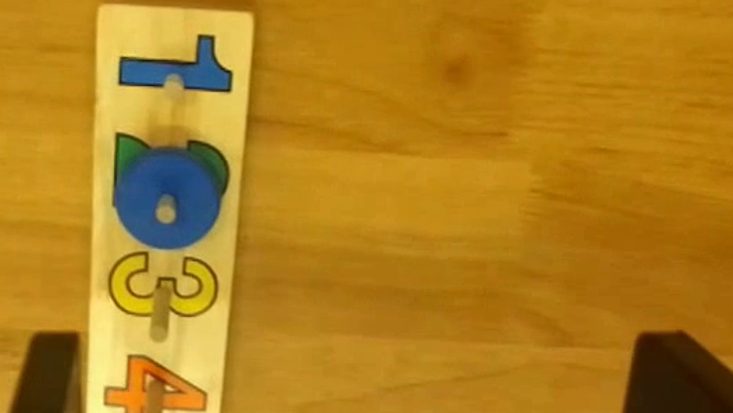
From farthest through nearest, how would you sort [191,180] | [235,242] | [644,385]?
[235,242], [191,180], [644,385]

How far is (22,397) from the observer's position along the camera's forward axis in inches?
4.93

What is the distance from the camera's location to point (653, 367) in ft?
0.54

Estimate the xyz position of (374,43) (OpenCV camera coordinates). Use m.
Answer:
(0.002, -0.057, 0.367)

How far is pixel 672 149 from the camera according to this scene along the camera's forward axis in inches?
15.58

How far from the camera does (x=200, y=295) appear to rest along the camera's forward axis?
384 mm

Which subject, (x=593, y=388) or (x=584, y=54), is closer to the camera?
(x=584, y=54)

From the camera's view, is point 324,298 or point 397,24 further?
point 324,298

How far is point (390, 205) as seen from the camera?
0.39 m

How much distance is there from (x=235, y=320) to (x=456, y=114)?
11.4 cm

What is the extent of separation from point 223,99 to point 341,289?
92mm

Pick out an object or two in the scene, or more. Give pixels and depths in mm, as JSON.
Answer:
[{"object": "disc", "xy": [195, 199], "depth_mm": 355}]

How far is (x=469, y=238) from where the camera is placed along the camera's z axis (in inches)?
15.69

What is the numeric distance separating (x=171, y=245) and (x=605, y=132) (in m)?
0.16

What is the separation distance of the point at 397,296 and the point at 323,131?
0.07 m

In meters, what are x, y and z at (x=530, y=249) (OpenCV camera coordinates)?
(0.060, 0.017, 0.404)

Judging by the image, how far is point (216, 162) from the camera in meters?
0.36

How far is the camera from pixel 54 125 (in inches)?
14.17
